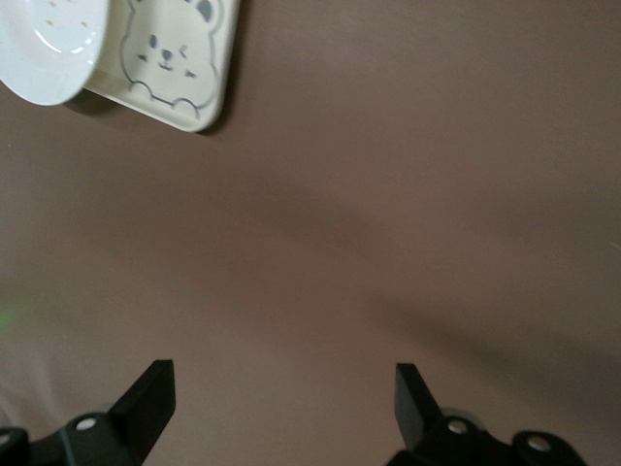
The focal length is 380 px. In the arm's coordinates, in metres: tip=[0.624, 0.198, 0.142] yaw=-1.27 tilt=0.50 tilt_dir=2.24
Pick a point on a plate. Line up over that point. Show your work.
Plate: pixel (50, 38)
Spot straight below the gripper: (380, 266)
Gap right in the image ≈ -0.344 m
Gap up in the image ≈ 0.187 m
Image right, in the arm's axes = (cos(yaw), sin(yaw)) = (cos(-1.27), sin(-1.27)) = (0.296, -0.955)
Image up, in the arm's axes = (-sin(yaw), cos(yaw)) = (0.955, 0.296)
Move = gap right × image right + gap up × image up = -0.344 × (0.296, -0.955) + 0.187 × (0.955, 0.296) = (0.077, 0.384) m
New position = tip + move = (0.624, 0.198) + (0.077, 0.384) = (0.701, 0.582) m
Length of the move = √(0.077² + 0.384²) = 0.392 m
Lined up to begin with (within 0.02 m)? 0.392 ≥ 0.02, so no
